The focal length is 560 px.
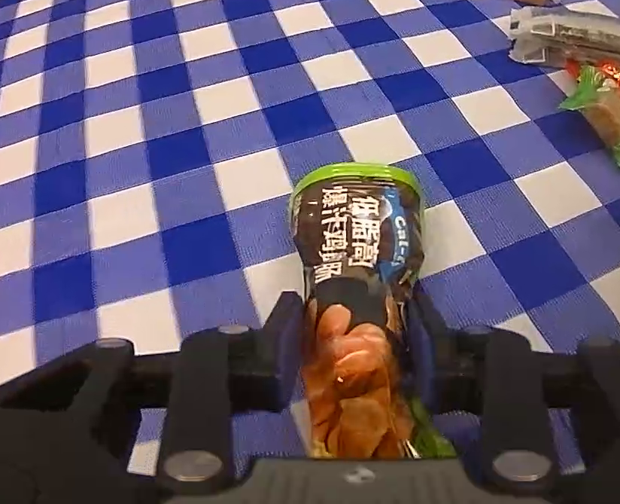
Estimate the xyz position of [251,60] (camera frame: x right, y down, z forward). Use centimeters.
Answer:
(-3.1, -9.8, 27.8)

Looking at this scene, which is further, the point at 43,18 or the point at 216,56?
the point at 43,18

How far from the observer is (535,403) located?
0.07m

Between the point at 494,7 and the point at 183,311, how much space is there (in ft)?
0.81

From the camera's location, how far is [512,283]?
0.627ft

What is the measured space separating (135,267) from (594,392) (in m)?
0.17

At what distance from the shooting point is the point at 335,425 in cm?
13.3

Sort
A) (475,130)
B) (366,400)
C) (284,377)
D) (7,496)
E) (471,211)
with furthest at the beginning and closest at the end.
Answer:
1. (475,130)
2. (471,211)
3. (366,400)
4. (284,377)
5. (7,496)

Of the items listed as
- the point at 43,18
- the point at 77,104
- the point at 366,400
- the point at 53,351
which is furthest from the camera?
the point at 43,18

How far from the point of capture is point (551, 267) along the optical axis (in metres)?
0.19

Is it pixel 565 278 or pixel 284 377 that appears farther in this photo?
pixel 565 278

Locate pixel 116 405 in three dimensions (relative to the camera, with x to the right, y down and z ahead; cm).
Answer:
(-3.1, 2.5, 8.5)

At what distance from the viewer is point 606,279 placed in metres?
0.19

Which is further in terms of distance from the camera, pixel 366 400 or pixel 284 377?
pixel 366 400

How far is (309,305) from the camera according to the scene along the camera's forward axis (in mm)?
158

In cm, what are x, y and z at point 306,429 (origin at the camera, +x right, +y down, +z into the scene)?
(-0.2, 5.4, 16.6)

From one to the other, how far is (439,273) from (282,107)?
111 millimetres

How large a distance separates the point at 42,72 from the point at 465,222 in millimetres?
247

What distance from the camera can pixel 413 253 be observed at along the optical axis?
0.17 metres

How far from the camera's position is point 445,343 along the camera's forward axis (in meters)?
0.11

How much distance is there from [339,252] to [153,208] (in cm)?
9.3

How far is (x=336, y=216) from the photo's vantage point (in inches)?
7.00

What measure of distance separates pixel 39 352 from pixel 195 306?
0.06m
